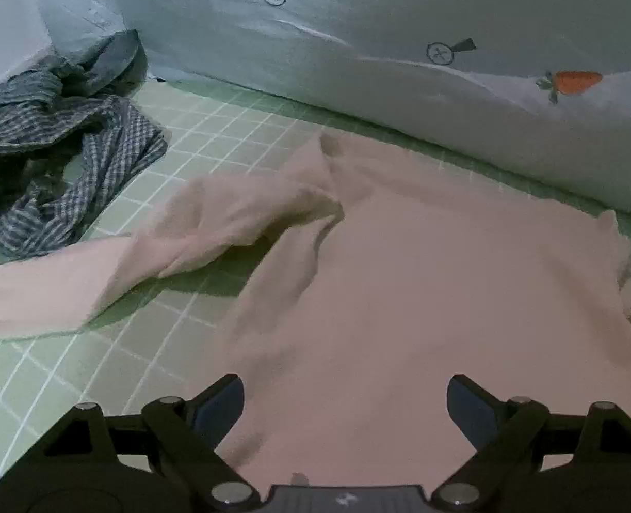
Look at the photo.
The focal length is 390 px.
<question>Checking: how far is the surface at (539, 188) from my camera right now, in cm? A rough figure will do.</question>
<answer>40 centimeters.</answer>
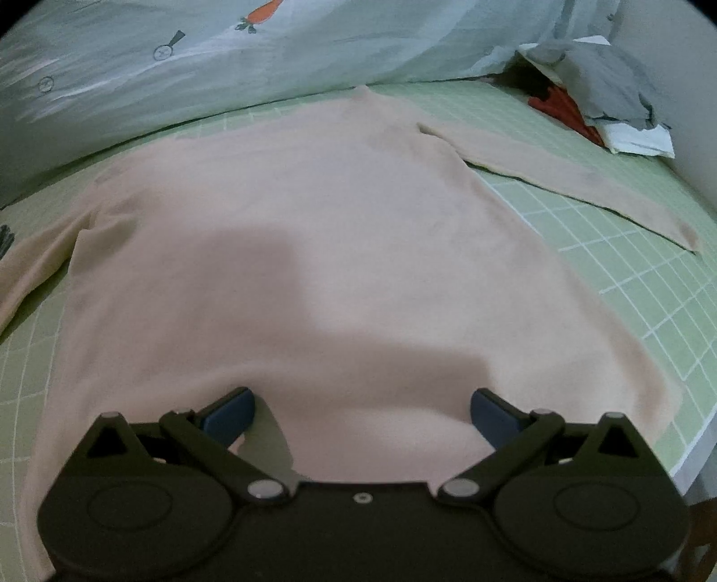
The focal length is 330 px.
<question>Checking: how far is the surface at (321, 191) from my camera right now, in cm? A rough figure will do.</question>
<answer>25 centimeters.</answer>
